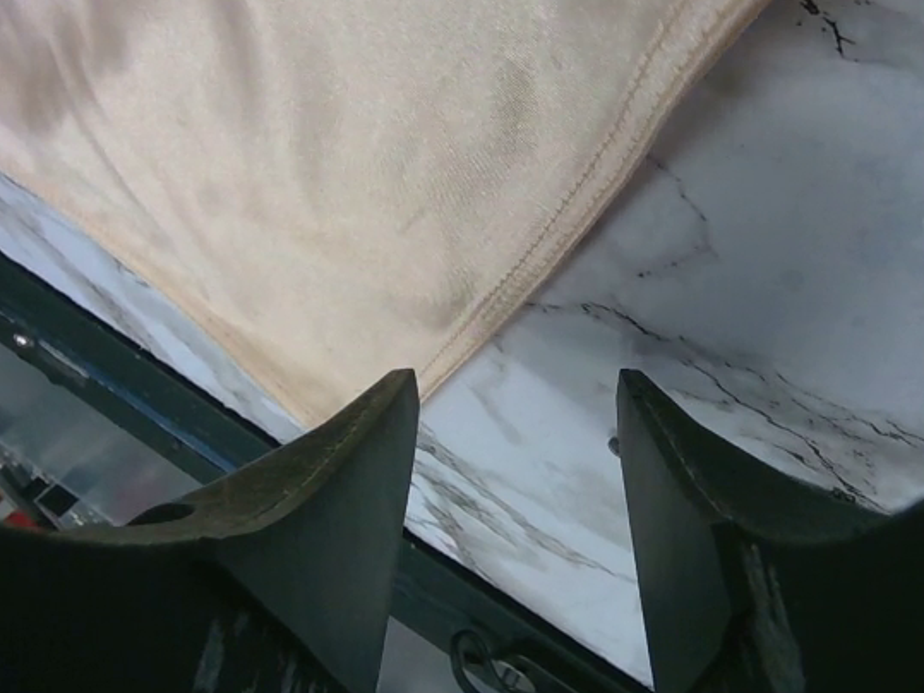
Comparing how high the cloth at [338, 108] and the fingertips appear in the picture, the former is higher.
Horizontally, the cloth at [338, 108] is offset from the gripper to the left.
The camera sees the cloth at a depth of 144 mm.
